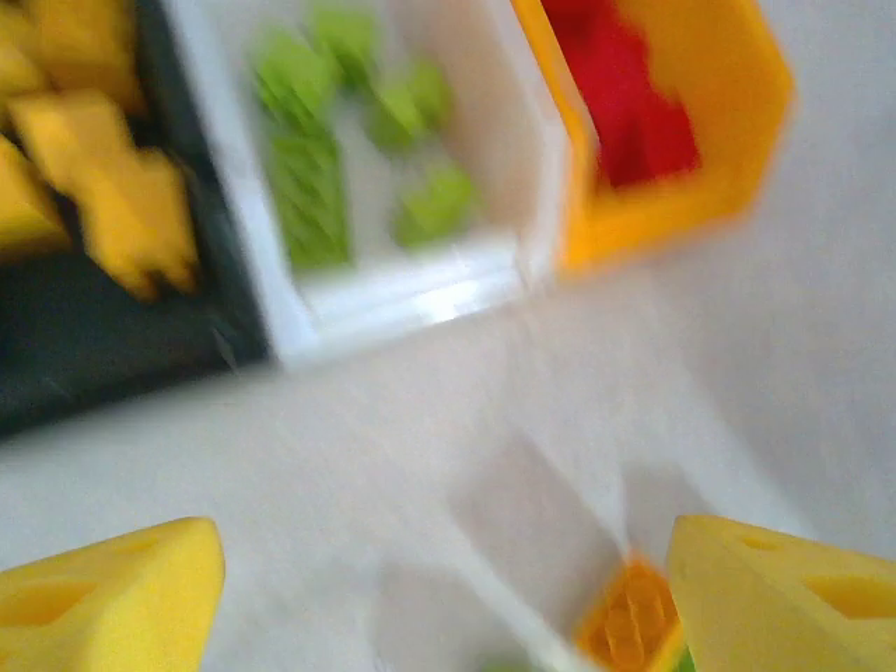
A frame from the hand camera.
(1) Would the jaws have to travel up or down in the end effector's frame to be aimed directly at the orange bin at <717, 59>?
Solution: Up
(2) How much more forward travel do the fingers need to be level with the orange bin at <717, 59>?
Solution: 8.8 in
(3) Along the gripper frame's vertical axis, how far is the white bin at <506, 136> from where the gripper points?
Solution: Up by 1.9 in
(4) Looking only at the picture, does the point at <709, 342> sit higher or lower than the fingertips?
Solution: Higher
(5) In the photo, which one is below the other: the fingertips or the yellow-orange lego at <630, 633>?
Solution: The yellow-orange lego at <630, 633>
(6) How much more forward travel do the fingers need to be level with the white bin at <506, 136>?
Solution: 6.7 in
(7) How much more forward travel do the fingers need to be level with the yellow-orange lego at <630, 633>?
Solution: 3.1 in
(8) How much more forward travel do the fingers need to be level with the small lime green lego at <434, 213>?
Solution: 6.4 in
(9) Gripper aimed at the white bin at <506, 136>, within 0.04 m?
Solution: Nope
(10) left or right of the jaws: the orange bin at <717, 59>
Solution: Right
